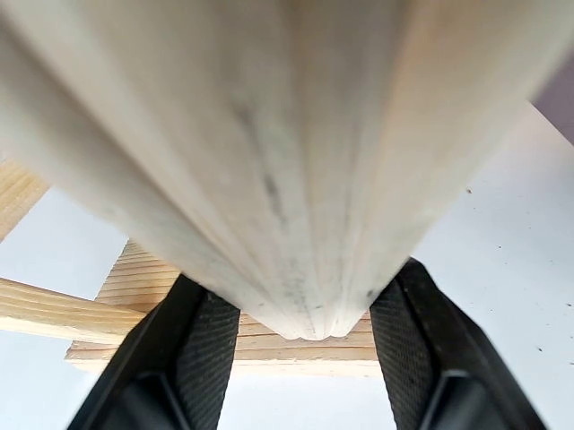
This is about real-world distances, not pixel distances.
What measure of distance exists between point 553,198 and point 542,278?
0.236ft

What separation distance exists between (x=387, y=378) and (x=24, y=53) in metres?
0.097

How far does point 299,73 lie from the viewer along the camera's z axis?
0.033 metres

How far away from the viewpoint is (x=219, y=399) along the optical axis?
2.83 inches

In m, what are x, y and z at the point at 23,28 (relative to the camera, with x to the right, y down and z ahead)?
(-0.034, -0.025, 0.032)

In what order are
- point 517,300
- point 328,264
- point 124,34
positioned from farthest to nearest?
point 517,300
point 328,264
point 124,34

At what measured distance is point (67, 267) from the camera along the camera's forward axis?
0.851ft

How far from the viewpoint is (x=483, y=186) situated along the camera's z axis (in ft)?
0.712

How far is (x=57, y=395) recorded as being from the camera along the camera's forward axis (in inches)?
7.30

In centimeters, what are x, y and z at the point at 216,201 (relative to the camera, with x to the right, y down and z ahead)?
(-1.4, -0.5, 4.6)

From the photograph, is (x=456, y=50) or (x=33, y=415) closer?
(x=456, y=50)

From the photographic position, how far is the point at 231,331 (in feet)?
0.253

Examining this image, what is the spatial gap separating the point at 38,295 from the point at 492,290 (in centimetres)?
25.3

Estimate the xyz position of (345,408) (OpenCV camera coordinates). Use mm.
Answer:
(26, 93, 144)

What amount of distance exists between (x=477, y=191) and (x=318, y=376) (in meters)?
0.184

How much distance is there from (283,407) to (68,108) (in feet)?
0.534

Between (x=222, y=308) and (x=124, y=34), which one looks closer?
(x=124, y=34)

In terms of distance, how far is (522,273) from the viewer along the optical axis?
171 millimetres

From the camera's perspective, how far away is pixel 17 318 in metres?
0.126

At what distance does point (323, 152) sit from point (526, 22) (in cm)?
2.9

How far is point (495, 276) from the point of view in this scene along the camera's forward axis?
0.173 meters

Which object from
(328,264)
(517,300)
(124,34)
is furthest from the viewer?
(517,300)

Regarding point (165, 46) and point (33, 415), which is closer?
point (165, 46)
